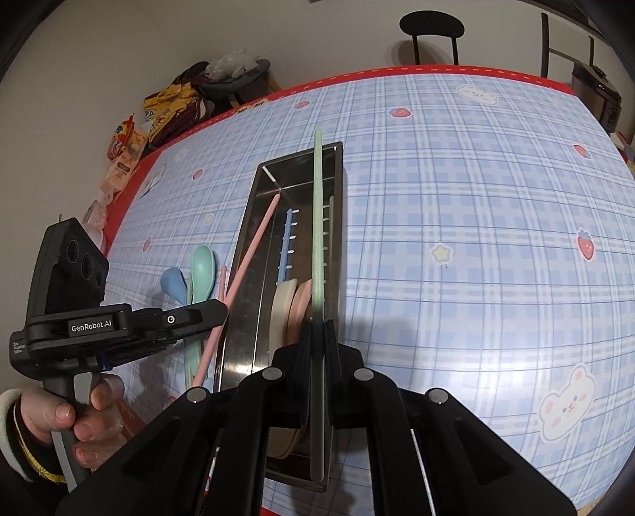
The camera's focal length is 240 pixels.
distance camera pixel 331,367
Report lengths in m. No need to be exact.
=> roughly 0.09 m
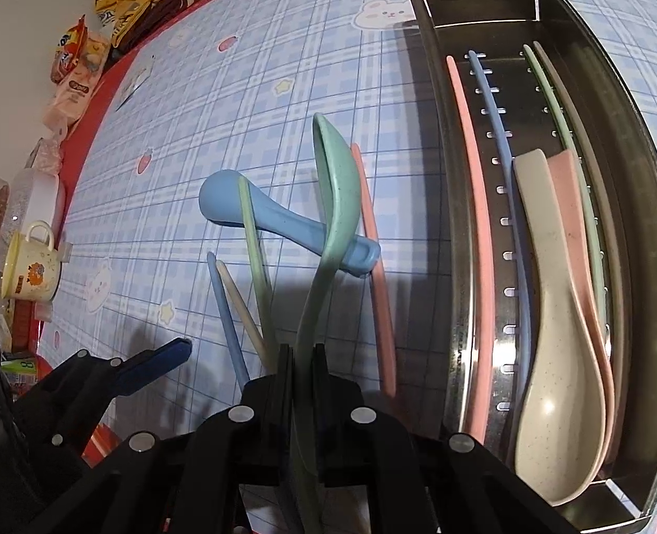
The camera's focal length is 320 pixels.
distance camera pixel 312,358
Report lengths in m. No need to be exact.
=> roughly 0.11 m
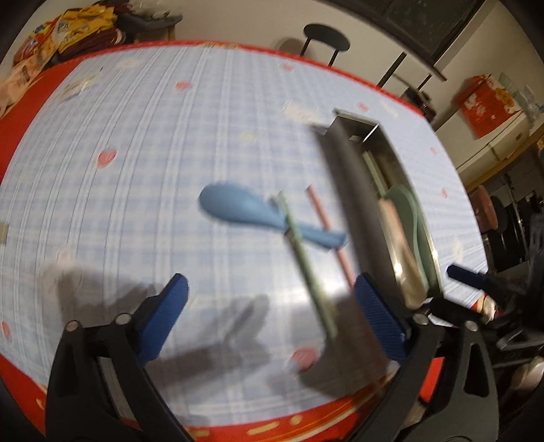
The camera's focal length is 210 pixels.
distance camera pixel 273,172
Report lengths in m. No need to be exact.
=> roughly 0.23 m
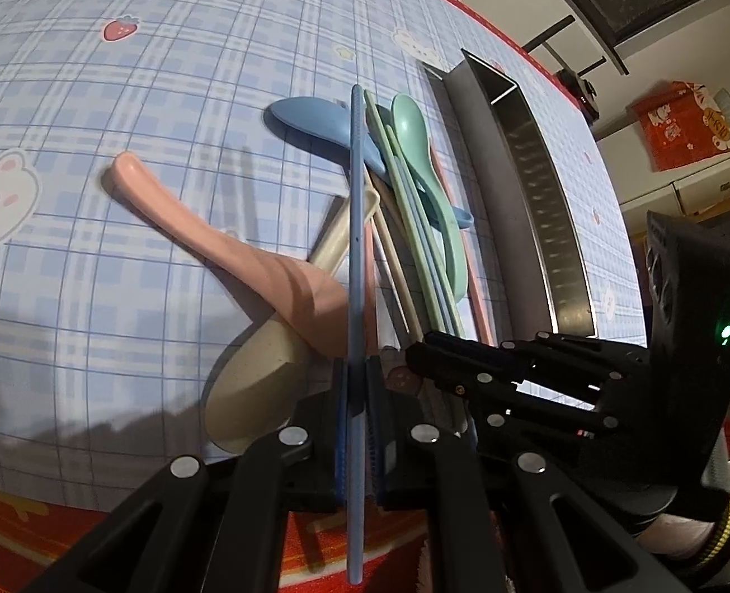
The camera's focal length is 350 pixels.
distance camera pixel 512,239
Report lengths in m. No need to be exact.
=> roughly 0.24 m
